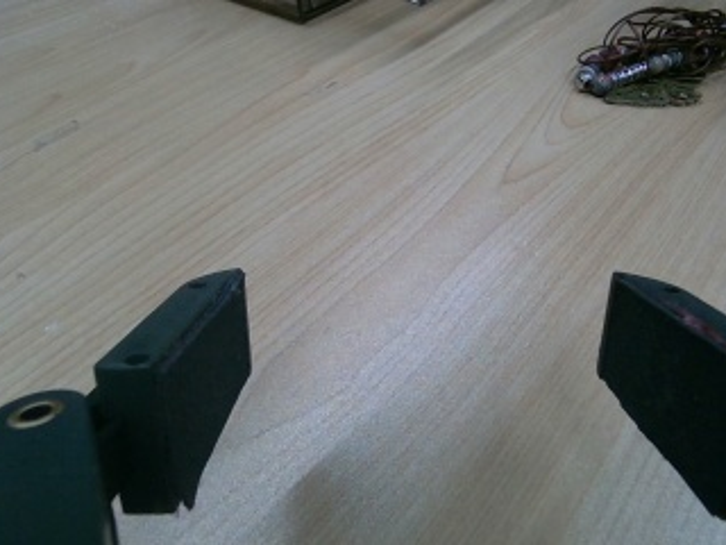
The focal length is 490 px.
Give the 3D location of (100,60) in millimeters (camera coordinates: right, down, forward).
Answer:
(-149, -121, 283)

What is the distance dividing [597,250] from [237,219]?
0.408ft

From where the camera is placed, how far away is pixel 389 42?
268 millimetres

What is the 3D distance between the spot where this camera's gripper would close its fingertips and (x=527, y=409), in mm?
40

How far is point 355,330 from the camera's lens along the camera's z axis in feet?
0.471

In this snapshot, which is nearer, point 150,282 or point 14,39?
point 150,282

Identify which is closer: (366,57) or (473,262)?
(473,262)

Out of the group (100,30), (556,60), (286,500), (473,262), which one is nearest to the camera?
(286,500)

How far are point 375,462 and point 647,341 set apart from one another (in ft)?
0.226

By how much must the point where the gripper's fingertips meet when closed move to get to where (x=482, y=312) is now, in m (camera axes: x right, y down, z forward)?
(0.022, 0.004, 0.030)

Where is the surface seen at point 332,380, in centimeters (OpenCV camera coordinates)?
(-0.8, 2.9, 13.3)

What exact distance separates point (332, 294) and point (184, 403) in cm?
8.2

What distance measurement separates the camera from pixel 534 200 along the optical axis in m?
0.173

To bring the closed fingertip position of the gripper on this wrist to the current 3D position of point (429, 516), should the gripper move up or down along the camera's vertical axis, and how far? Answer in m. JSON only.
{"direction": "down", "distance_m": 0.047}

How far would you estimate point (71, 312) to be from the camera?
15.8 cm

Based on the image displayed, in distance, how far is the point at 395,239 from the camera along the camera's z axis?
16.7 centimetres

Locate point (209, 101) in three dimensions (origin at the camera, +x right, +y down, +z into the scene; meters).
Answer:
(-0.074, -0.083, 0.240)

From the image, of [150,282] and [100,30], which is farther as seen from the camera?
[100,30]

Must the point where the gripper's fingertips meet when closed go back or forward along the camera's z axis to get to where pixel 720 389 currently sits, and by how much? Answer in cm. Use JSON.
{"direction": "back", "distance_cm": 5.1}

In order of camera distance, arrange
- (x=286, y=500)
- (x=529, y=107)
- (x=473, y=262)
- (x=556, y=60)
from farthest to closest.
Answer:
(x=556, y=60) → (x=529, y=107) → (x=473, y=262) → (x=286, y=500)

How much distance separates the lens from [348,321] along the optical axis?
146 mm

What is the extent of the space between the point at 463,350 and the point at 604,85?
14.9 cm

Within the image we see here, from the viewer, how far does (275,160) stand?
0.667 feet

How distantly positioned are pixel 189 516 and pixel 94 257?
101 millimetres

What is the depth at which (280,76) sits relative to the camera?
252mm

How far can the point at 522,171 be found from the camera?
0.184m

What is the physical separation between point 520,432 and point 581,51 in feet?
0.680
